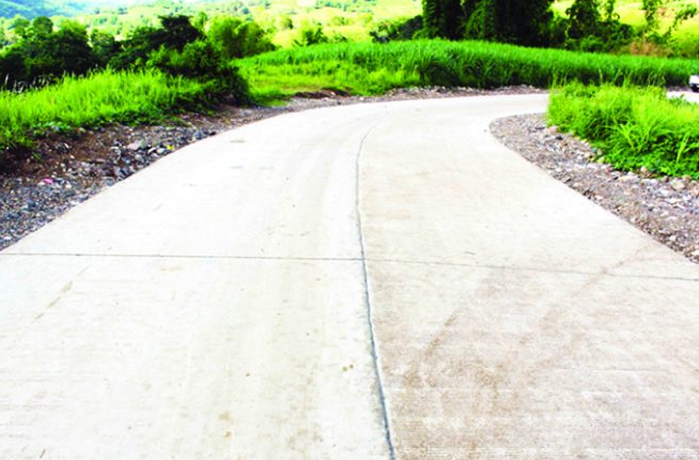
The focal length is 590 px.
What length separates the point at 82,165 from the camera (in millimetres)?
7023

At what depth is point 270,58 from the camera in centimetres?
2586

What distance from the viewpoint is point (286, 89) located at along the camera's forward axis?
1833 centimetres

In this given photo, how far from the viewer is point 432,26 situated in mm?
44933

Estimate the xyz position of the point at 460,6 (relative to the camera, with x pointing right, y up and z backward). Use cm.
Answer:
(859, 1730, -4550)

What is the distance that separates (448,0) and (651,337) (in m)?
45.5

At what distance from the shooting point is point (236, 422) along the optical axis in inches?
101

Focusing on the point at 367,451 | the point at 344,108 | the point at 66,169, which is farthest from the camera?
the point at 344,108

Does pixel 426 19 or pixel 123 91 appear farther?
pixel 426 19

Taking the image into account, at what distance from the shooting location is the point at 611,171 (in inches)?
299

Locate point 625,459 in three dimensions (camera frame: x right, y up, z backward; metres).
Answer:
(1.14, -0.94, -2.42)

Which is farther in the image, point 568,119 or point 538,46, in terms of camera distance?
point 538,46

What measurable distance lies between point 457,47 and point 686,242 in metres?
22.1

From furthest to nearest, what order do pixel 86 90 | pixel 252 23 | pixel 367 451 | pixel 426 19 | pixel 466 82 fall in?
pixel 252 23 → pixel 426 19 → pixel 466 82 → pixel 86 90 → pixel 367 451

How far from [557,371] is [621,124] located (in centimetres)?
665

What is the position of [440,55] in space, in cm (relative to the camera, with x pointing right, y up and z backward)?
(371, 709, -2381)

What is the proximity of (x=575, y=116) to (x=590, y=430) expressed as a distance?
853 centimetres

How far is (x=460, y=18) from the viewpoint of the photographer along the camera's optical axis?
149 feet

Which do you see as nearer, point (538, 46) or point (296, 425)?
point (296, 425)

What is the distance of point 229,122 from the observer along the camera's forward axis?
1165 cm

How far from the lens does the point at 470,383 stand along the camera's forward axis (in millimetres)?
2908

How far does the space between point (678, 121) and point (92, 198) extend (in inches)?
281

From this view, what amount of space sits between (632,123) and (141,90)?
8316 mm
